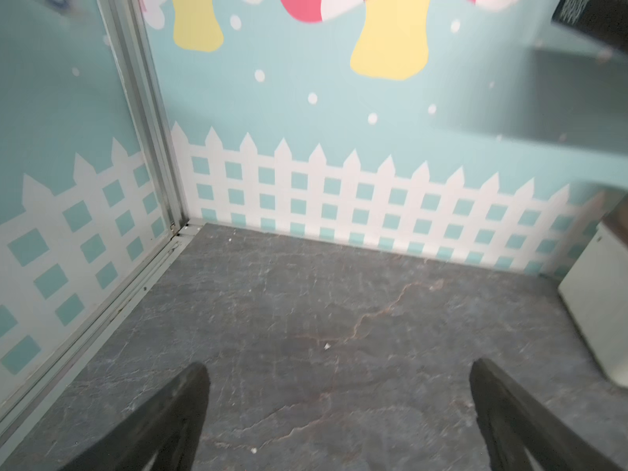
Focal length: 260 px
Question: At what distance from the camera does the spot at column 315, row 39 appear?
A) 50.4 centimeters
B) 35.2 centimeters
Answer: B)

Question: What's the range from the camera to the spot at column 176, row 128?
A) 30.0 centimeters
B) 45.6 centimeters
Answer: B)

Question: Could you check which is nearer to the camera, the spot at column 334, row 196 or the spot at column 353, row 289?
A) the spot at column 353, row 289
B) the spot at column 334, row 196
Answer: A)

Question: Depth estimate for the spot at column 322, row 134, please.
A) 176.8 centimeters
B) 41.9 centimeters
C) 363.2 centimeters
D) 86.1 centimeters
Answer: B)

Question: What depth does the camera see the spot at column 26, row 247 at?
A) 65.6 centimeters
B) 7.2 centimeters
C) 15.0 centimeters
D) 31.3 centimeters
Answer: D)

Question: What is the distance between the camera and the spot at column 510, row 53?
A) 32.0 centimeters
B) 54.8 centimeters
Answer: A)

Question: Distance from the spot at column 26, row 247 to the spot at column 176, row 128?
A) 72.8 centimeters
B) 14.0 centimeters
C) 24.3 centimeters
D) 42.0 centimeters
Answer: C)

